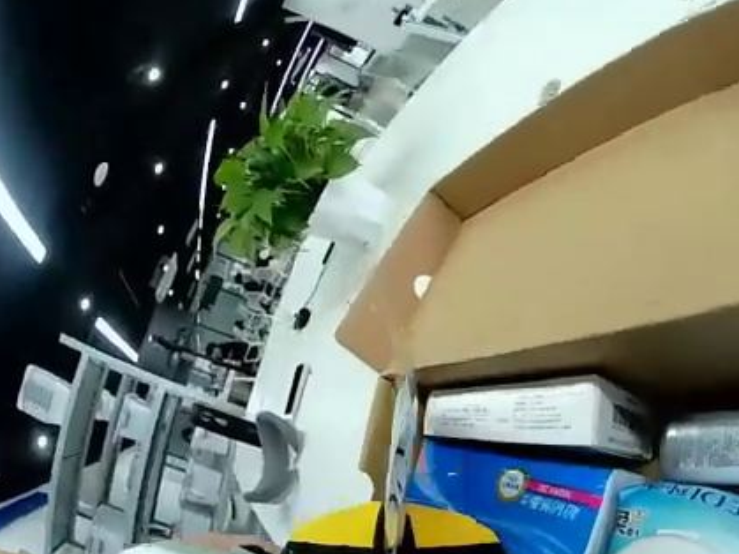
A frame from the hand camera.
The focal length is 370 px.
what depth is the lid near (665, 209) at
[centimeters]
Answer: 10.9 centimeters
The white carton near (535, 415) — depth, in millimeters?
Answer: 136 millimeters
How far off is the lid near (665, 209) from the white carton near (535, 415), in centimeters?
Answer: 10.1 centimeters
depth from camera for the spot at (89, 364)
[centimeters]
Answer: 173.5 centimeters
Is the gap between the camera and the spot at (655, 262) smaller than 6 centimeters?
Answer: no
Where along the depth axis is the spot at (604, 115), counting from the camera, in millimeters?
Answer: 174 millimeters
